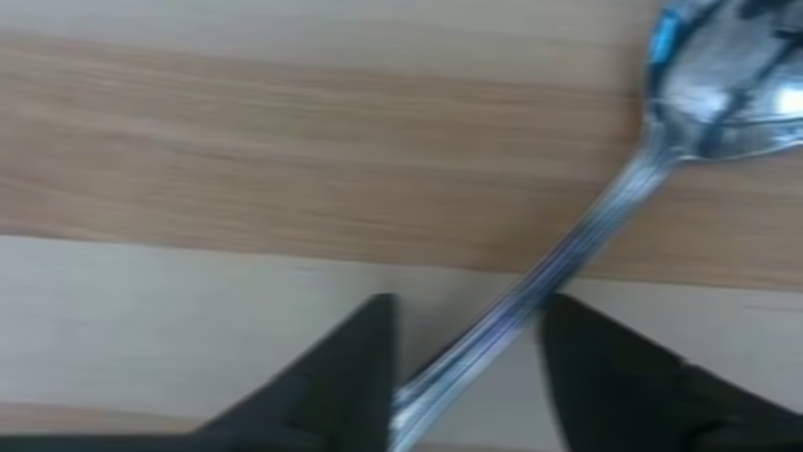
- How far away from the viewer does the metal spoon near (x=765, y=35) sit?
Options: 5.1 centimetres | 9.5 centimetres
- 9.5 centimetres
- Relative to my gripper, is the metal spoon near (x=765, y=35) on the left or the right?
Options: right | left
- right
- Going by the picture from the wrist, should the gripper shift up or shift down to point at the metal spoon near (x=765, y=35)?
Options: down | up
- up
